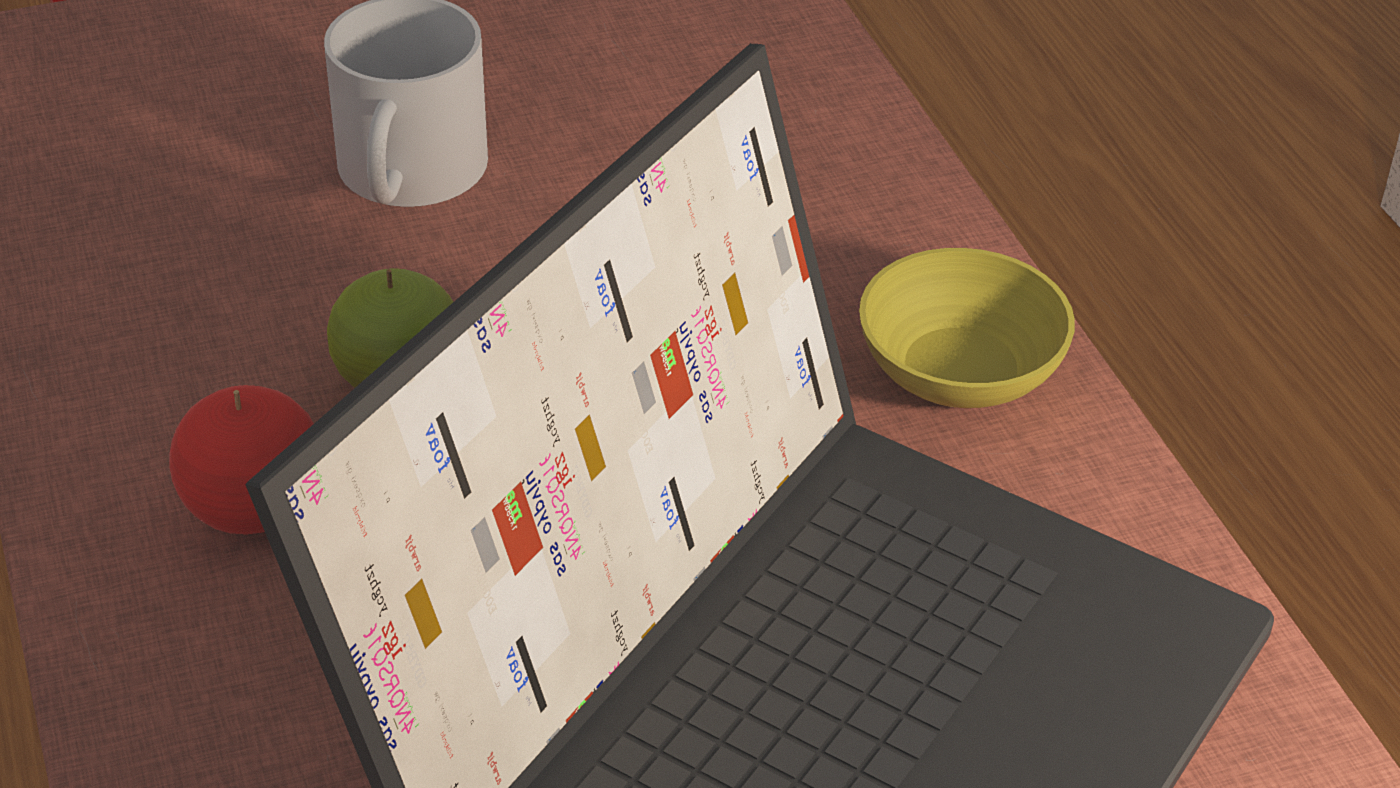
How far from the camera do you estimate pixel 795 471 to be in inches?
44.29

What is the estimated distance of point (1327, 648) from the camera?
7.034 feet

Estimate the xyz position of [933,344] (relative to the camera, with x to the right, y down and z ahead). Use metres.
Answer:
(0.120, -0.025, 1.217)

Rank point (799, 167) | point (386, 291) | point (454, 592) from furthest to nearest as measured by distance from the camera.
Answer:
point (799, 167) → point (386, 291) → point (454, 592)

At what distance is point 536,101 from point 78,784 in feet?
1.731

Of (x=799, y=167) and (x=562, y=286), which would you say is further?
(x=799, y=167)

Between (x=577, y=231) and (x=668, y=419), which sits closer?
(x=577, y=231)

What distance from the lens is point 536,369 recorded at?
957mm

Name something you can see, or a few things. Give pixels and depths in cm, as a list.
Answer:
- bowl (966, 326): 122.7 cm

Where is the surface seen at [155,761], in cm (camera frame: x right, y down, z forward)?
(-23.3, 15.7, 101.5)

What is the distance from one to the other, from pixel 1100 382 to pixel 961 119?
1567mm

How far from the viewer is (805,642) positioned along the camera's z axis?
105.5cm

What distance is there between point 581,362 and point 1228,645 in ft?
1.050

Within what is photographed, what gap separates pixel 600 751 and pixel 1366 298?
169.7 cm

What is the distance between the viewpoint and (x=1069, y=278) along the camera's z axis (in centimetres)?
252.7

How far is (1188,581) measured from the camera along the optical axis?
1.086 meters

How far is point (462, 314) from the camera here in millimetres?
917

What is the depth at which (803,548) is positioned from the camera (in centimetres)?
109.6
